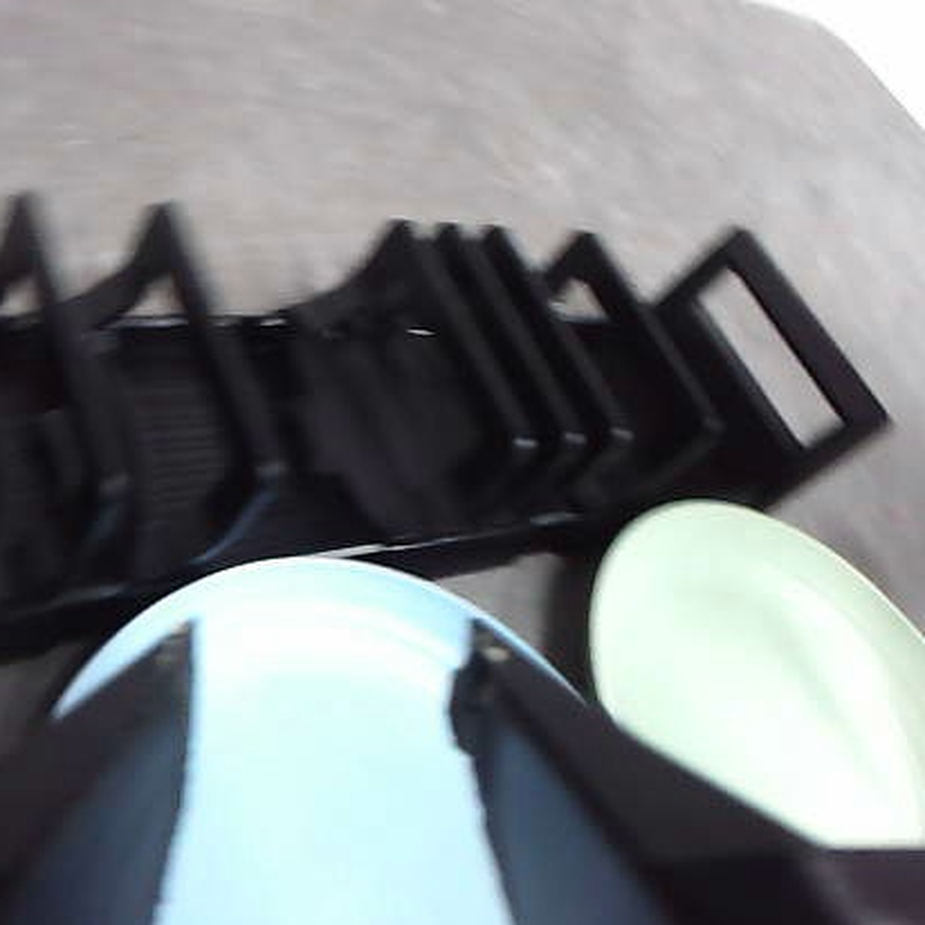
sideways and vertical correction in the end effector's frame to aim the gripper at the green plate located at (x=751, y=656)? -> 174 mm right, 157 mm down.
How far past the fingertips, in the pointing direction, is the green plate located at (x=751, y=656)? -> 252 mm.
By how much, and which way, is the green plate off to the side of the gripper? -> 174 mm right.
